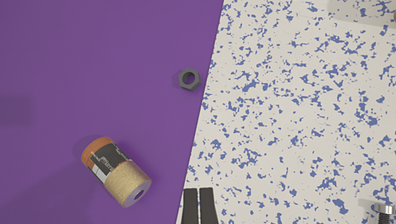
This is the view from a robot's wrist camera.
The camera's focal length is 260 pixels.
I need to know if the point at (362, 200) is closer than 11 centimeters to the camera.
no
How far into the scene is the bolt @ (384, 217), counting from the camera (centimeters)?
18.5 centimeters
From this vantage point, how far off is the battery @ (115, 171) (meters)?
0.225 meters
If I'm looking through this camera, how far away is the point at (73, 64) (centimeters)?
30.5 centimeters
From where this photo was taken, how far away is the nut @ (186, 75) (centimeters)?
25.8 centimeters
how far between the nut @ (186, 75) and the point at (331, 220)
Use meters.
0.174 meters
